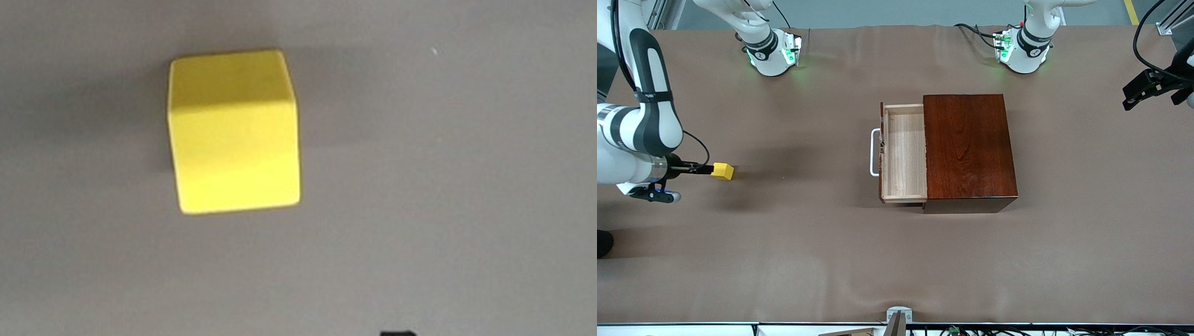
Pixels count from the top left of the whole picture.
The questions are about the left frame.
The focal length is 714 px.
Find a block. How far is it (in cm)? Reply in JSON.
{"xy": [235, 131], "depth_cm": 27.7}
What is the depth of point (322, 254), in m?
0.368
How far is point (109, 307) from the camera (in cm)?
37.9
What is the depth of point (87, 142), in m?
0.333
